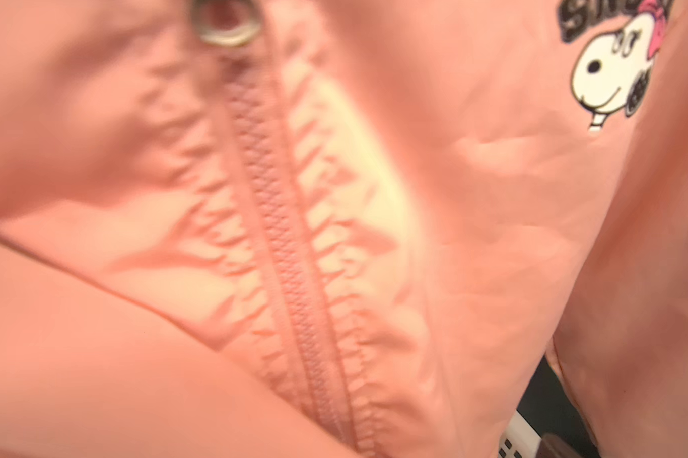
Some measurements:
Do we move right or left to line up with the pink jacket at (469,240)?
right
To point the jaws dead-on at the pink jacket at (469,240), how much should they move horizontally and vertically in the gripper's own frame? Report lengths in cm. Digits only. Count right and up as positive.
(4.1, 2.8)
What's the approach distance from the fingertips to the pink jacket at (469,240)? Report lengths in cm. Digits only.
6.5
